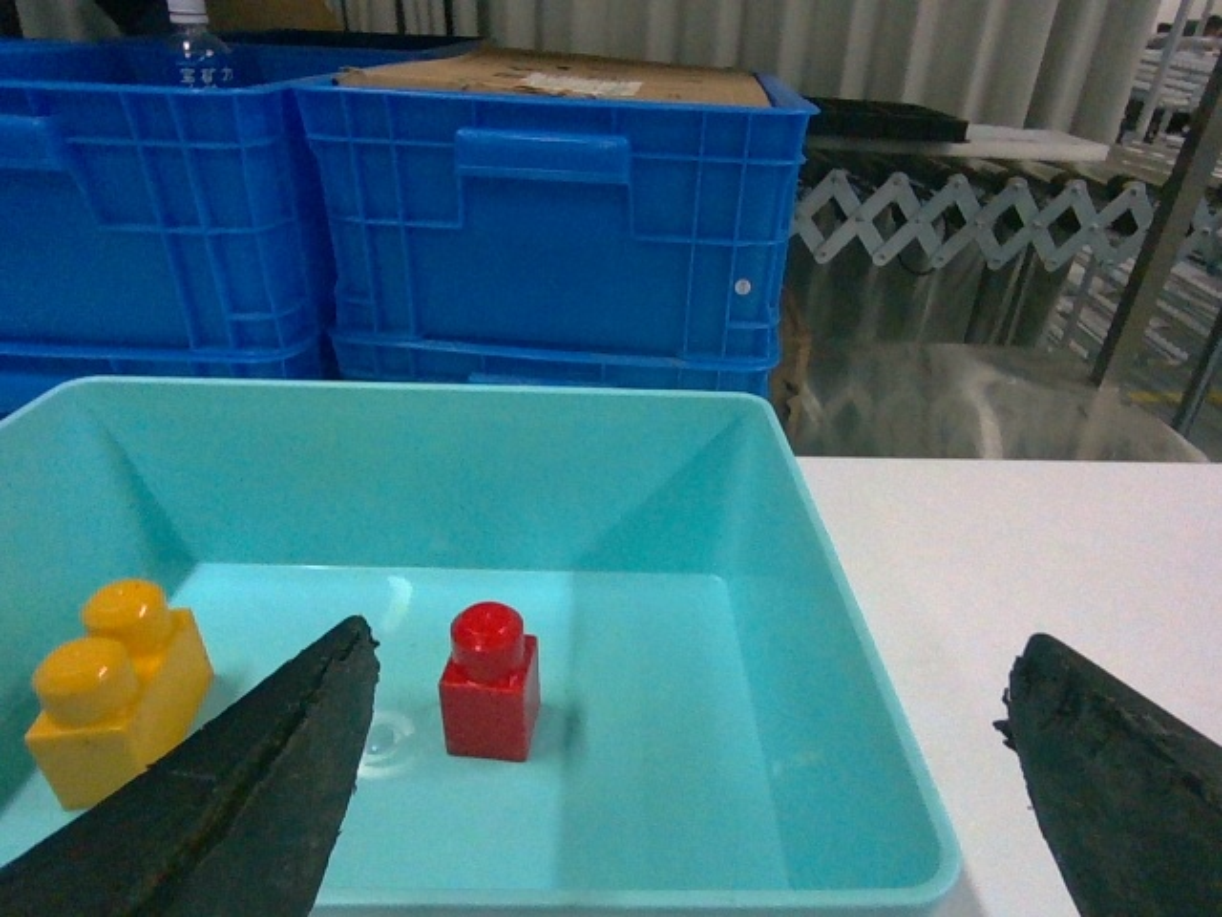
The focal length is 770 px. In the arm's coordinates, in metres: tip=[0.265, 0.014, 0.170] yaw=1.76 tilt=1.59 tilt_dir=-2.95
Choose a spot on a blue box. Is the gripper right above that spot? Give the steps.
Blue box: at (869, 755)
Spot straight below the gripper: below the picture
Error right in the picture ≈ 0.054 m
Error up in the picture ≈ 0.057 m
Picture right, in the arm's axes = (cos(yaw), sin(yaw)) = (cos(1.76), sin(1.76)) = (-0.188, 0.982)
Picture up, in the arm's axes = (-sin(yaw), cos(yaw)) = (-0.982, -0.188)
Move = error right · picture right + error up · picture up = 0.054 · (-0.188, 0.982) + 0.057 · (-0.982, -0.188) = (-0.066, 0.042) m
Goal = tip + move = (0.265, 0.014) + (-0.066, 0.042) = (0.199, 0.056) m
Distance to move = √((-0.066)² + 0.042²) = 0.078 m
Lined up (within 0.02 m)? 0.078 ≥ 0.02, so no
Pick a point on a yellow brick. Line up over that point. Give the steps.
Yellow brick: at (113, 690)
Spot straight below the gripper: below the picture
Error right in the picture ≈ -0.173 m
Error up in the picture ≈ 0.102 m
Picture right, in the arm's axes = (cos(yaw), sin(yaw)) = (cos(1.76), sin(1.76)) = (-0.188, 0.982)
Picture up, in the arm's axes = (-sin(yaw), cos(yaw)) = (-0.982, -0.188)
Move = error right · picture right + error up · picture up = -0.173 · (-0.188, 0.982) + 0.102 · (-0.982, -0.188) = (-0.068, -0.189) m
Goal = tip + move = (0.265, 0.014) + (-0.068, -0.189) = (0.197, -0.175) m
Distance to move = √((-0.068)² + (-0.189)²) = 0.201 m
Lined up before moving (within 0.02 m)? 0.201 ≥ 0.02, so no
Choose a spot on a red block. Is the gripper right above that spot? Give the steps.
Red block: at (491, 684)
Spot straight below the gripper: below the picture
Error right in the picture ≈ -0.055 m
Error up in the picture ≈ 0.123 m
Picture right, in the arm's axes = (cos(yaw), sin(yaw)) = (cos(1.76), sin(1.76)) = (-0.188, 0.982)
Picture up, in the arm's axes = (-sin(yaw), cos(yaw)) = (-0.982, -0.188)
Move = error right · picture right + error up · picture up = -0.055 · (-0.188, 0.982) + 0.123 · (-0.982, -0.188) = (-0.110, -0.077) m
Goal = tip + move = (0.265, 0.014) + (-0.110, -0.077) = (0.155, -0.063) m
Distance to move = √((-0.110)² + (-0.077)²) = 0.134 m
Lined up (within 0.02 m)? 0.134 ≥ 0.02, so no
